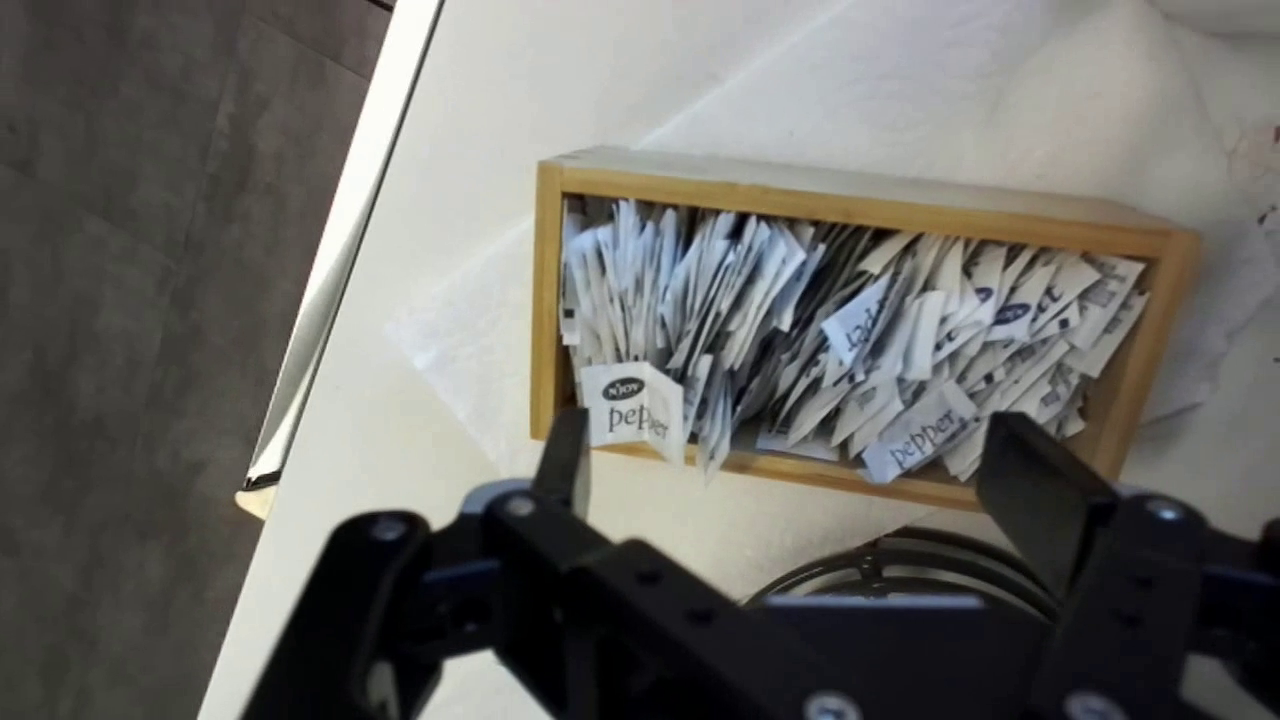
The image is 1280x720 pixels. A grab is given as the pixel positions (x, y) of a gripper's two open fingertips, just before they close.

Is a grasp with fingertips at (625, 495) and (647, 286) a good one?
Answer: Yes

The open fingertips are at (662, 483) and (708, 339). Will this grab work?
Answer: Yes

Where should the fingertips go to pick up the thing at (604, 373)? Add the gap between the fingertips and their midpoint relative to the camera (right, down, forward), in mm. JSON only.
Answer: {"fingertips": [[521, 362], [809, 417]], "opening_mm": 89, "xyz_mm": [5, 8, 220]}

